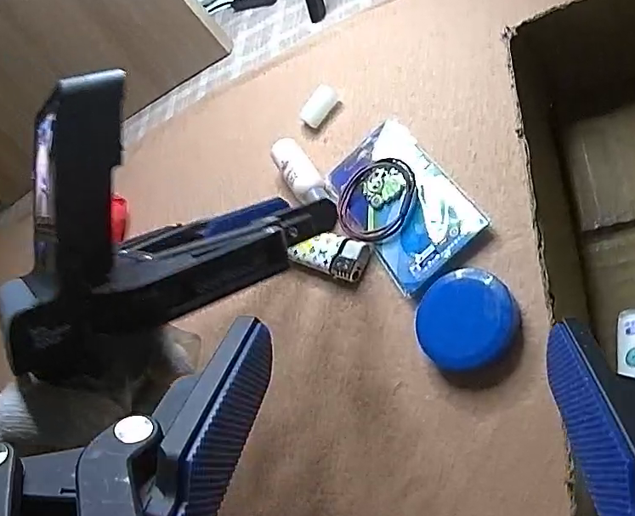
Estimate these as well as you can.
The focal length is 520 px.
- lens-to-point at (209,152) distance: 452 mm.
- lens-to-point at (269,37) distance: 475 mm.
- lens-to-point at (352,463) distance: 264 mm.
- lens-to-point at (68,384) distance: 192 mm.
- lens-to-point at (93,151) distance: 193 mm.
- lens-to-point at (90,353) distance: 198 mm.
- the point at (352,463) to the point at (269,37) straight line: 388 mm.
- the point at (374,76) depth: 360 mm.
